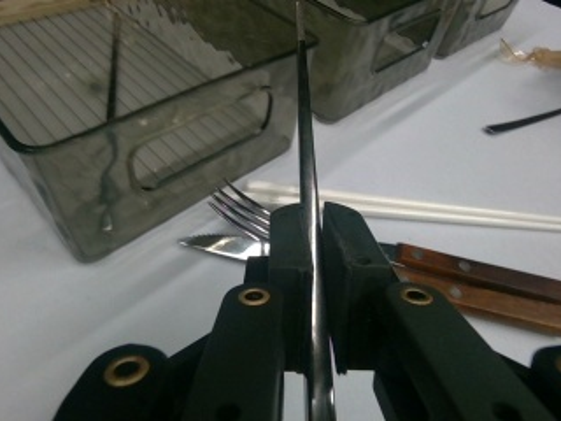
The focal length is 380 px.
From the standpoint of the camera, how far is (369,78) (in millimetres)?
276

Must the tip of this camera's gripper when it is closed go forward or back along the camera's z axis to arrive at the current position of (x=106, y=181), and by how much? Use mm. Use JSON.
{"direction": "forward", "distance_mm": 45}

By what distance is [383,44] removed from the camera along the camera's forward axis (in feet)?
0.853

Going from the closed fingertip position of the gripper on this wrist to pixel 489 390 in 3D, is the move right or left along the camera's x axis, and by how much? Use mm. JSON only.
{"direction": "right", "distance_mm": 19}

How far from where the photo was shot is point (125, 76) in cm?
28.4

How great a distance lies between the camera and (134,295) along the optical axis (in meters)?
0.183

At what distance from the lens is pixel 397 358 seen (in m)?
0.066

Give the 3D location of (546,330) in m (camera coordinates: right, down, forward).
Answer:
(0.136, 0.062, 0.195)

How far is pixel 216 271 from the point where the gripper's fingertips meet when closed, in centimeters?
9.6

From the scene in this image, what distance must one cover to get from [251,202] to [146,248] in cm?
6.2

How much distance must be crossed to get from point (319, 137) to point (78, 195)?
0.170 m

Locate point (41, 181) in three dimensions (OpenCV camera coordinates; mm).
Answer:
(-89, -11, 139)

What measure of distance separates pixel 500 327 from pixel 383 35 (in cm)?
19.0

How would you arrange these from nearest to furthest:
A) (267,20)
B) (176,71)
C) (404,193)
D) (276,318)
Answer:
(276,318) < (267,20) < (404,193) < (176,71)

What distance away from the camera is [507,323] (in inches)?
8.00

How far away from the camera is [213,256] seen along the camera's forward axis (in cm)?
20.2

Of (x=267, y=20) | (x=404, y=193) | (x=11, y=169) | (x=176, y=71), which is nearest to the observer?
(x=11, y=169)

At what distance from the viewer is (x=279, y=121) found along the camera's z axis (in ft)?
0.745

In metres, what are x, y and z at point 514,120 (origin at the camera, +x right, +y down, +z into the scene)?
(0.201, -0.078, 0.327)

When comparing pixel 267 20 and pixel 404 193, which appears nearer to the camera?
pixel 267 20

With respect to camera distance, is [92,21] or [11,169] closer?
[11,169]

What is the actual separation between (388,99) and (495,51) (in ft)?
0.587

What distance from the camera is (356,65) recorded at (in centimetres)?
25.2

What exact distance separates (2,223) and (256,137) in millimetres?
142

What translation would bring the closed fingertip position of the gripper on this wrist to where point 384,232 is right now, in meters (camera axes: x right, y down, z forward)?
(0.054, 0.006, 0.116)

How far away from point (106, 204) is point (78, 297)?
4.9cm

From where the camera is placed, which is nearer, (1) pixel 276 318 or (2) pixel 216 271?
(1) pixel 276 318
